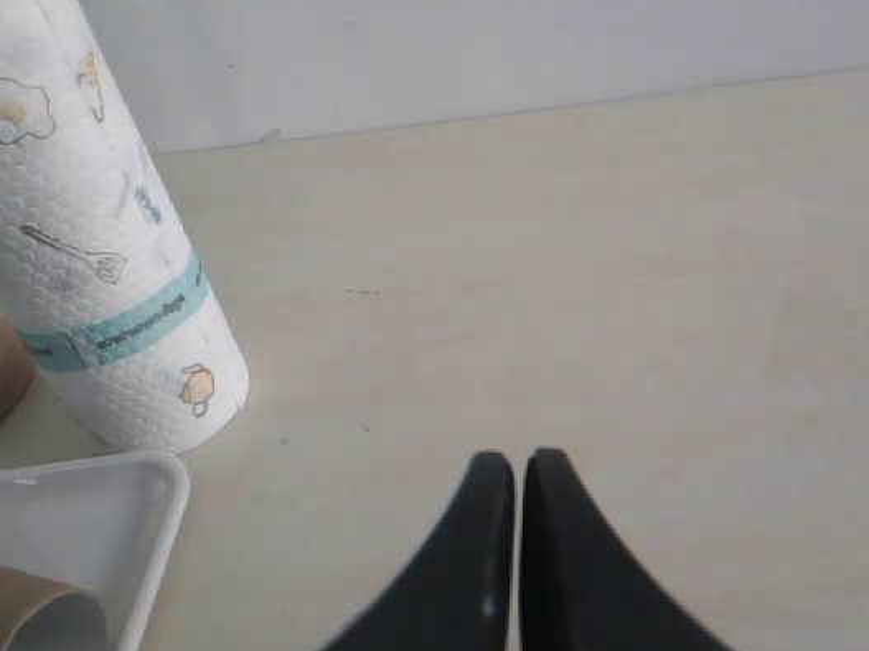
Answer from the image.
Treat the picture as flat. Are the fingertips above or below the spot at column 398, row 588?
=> above
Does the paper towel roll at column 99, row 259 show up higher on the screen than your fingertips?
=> yes
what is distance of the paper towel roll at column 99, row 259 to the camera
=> about 13.1 inches
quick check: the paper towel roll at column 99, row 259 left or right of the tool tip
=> left
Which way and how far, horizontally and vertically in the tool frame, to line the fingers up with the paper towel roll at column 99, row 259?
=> left by 6.7 inches and down by 1.3 inches
